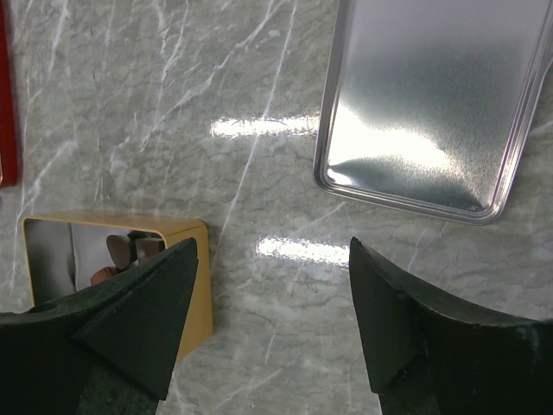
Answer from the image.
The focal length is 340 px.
Centering the tool tip on the red tray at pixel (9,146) calls for a sideways translation of 12.6 inches left.
For the fingertips to be even with the red tray, the arm must advance 8.7 inches.
